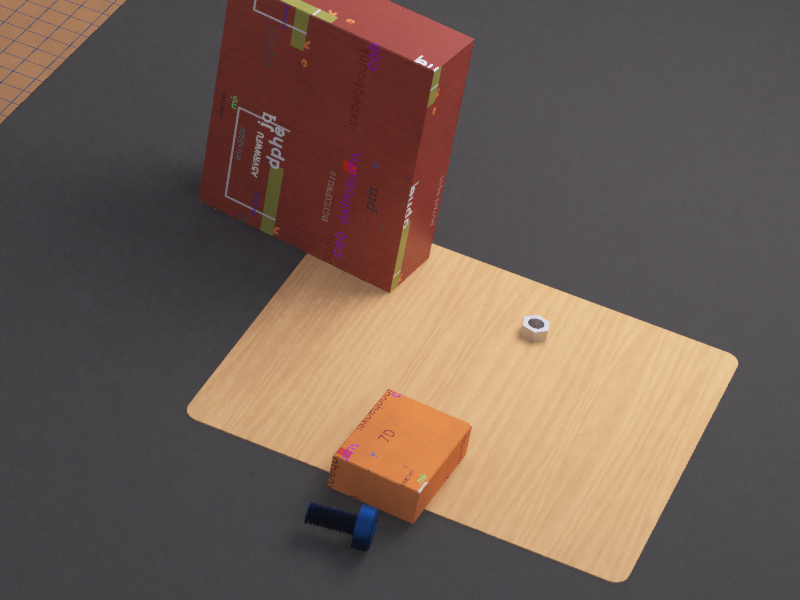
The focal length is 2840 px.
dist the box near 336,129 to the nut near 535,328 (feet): 0.7
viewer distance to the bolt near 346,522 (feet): 6.2
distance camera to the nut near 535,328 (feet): 6.9
